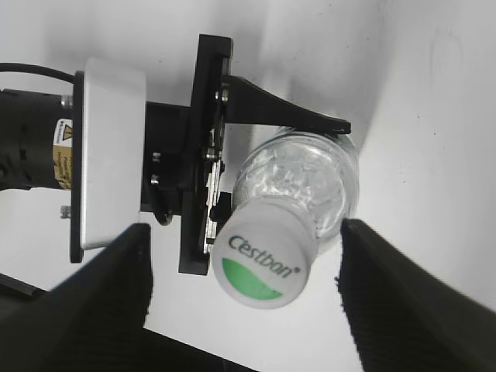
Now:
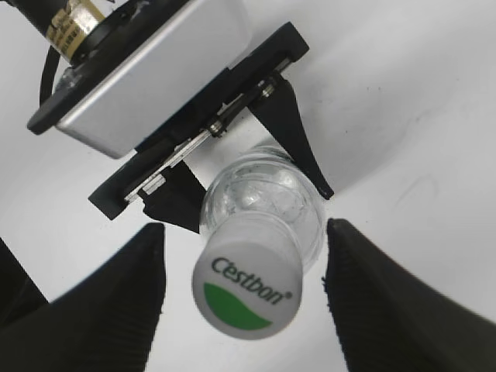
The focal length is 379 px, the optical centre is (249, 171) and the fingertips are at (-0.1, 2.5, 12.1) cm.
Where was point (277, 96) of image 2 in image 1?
[233, 93]
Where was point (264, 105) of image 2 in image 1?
[229, 109]
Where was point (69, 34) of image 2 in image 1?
[63, 162]
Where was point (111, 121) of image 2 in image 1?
[109, 214]
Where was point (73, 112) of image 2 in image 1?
[82, 228]
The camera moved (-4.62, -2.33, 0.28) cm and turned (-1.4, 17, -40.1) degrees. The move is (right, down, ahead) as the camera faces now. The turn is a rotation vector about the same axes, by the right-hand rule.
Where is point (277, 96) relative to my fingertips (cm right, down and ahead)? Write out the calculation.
Match in image 1: (233, 93)
Lens distortion: small
Without the rotation = (233, 93) rotated by (1.4, -17, 40.1) degrees = (186, 51)
Shift in x = 186 - 277 = -91 px
Pixels from centre = 186 - 249 = -63 px
Depth = (focal length * move right - pixels from centre * move ahead) / shift = (379 * (-4.62) - (-63) * 0.28) / (-91) = (-1750.98 - (-17.64)) / (-91) = -1733.34 / (-91) = 19.0 cm
Right of the camera = (x - centre x) * depth / focal length = (277 - 249) * 19.0 / 379 = 1.4 cm
Down from the camera = (y - centre y) * depth / focal length = (96 - 171) * 19.0 / 379 = -3.8 cm
Offset = (right, down, depth) - fingertips = (1.4, -3.8, 19.0) - (-0.1, 2.5, 12.1) = (1.5, -6.3, 6.9) cm
Is that point where the fingertips would close? no
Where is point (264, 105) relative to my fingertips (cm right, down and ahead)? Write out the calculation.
Match in image 1: (229, 109)
Lens distortion: small
Without the rotation = (229, 109) rotated by (1.4, -17, 40.1) degrees = (172, 60)
Shift in x = 172 - 264 = -92 px
Pixels from centre = 172 - 249 = -77 px
Depth = (focal length * move right - pixels from centre * move ahead) / shift = (379 * (-4.62) - (-77) * 0.28) / (-92) = (-1750.98 - (-21.56)) / (-92) = -1729.42 / (-92) = 18.8 cm
Right of the camera = (x - centre x) * depth / focal length = (264 - 249) * 18.8 / 379 = 0.7 cm
Down from the camera = (y - centre y) * depth / focal length = (105 - 171) * 18.8 / 379 = -3.3 cm
Offset = (right, down, depth) - fingertips = (0.7, -3.3, 18.8) - (-0.1, 2.5, 12.1) = (0.8, -5.8, 6.7) cm
Is that point where the fingertips would close? no
